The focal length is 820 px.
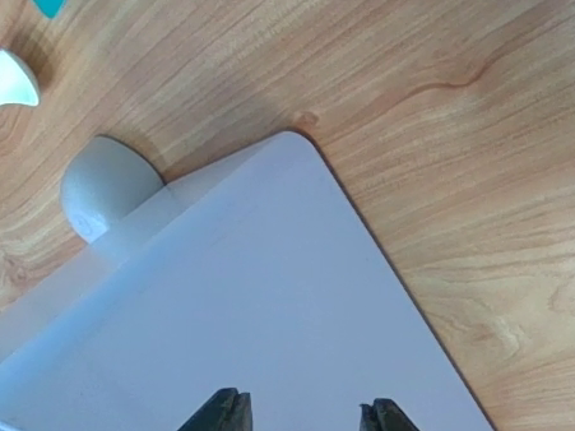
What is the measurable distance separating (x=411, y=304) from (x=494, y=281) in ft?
0.118

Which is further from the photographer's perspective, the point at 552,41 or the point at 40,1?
the point at 40,1

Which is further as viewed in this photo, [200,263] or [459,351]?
[459,351]

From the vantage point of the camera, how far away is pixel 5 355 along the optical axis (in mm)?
205

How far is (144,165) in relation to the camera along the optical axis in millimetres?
331

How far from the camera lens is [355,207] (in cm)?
27.3

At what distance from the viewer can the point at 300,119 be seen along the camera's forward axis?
267 mm

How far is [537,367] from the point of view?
264mm

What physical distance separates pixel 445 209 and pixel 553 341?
5.4 centimetres

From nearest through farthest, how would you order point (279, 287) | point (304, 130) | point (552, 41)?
point (552, 41), point (279, 287), point (304, 130)

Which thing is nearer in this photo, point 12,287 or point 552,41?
point 552,41

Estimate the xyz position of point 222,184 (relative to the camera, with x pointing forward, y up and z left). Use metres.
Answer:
(0.251, 0.009, 0.019)

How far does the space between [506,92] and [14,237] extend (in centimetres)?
32.2

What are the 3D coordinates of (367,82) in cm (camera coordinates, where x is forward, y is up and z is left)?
(24.1, 3.7, -2.3)

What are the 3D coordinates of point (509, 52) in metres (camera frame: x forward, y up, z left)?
(0.207, 0.040, -0.055)

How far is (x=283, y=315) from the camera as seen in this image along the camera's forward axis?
244 mm

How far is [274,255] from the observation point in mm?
247

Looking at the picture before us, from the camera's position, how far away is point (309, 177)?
0.263 meters

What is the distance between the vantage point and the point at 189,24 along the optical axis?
0.895 ft

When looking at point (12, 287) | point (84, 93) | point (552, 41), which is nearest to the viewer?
point (552, 41)

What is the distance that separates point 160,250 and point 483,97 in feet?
0.316

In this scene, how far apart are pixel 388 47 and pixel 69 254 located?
249mm

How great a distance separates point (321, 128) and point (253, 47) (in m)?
0.032
